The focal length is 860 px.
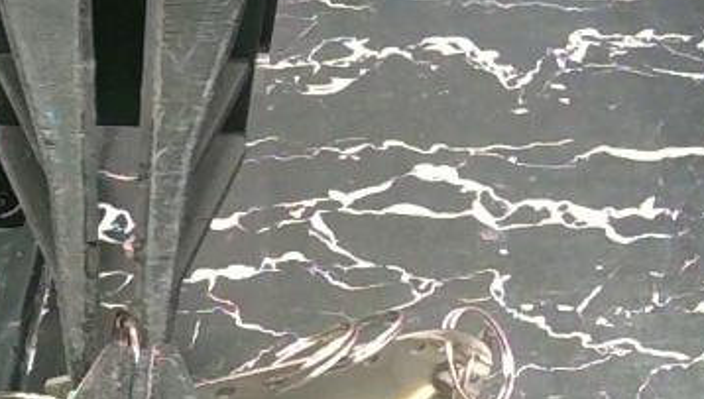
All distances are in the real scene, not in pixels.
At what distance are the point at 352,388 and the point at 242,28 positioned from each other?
184 mm

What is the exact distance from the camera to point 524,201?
41.9cm

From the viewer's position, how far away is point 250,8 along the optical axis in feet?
0.624

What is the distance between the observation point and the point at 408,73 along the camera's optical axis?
1.615 feet

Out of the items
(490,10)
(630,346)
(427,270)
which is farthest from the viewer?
(490,10)

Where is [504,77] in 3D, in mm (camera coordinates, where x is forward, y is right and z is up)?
(486, 78, 64)

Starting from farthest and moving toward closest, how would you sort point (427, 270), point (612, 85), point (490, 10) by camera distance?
1. point (490, 10)
2. point (612, 85)
3. point (427, 270)

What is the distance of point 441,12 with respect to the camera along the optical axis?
53.3 cm

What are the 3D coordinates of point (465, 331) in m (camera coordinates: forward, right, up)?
(0.366, 0.045, -0.055)

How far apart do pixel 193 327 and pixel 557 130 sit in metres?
0.210

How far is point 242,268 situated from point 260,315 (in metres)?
0.029

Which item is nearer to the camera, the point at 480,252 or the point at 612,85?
the point at 480,252

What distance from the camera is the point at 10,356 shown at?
356 millimetres

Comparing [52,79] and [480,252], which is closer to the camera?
[52,79]

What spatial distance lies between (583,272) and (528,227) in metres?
0.033

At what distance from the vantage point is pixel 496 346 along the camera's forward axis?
1.183 feet

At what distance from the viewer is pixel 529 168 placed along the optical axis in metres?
0.435

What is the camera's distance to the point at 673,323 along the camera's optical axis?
36.9cm

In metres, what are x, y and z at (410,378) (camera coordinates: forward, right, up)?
(0.341, 0.022, -0.070)

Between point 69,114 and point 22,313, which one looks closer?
point 69,114

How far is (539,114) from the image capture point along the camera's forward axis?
46.4 cm

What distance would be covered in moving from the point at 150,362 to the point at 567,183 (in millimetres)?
329

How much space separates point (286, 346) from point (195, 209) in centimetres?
18.4
